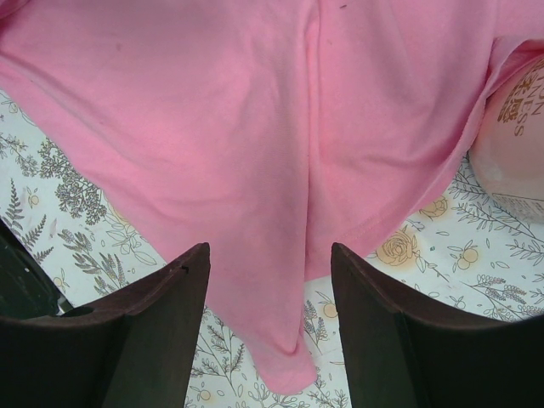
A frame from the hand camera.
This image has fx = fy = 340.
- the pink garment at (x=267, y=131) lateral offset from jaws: left: 0.1 inches
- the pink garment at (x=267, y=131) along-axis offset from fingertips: 4.5 inches
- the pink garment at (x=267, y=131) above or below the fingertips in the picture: above
